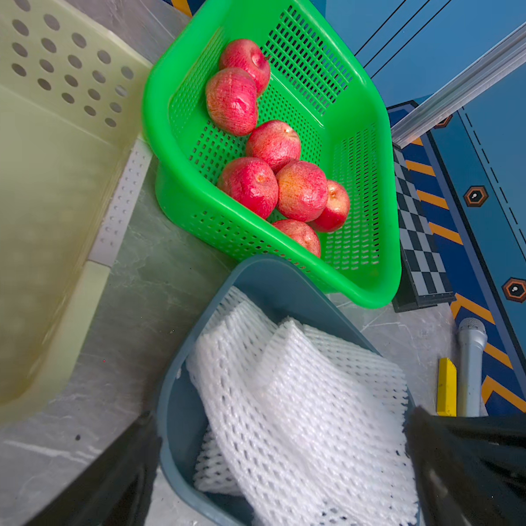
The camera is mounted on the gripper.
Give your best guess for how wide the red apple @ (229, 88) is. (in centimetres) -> 5.2
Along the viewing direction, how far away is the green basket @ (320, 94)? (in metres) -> 0.471
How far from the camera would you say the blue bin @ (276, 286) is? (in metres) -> 0.259
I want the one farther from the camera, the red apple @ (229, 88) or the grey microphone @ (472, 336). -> grey microphone
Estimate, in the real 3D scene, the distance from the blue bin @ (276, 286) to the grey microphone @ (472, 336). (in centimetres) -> 45.7
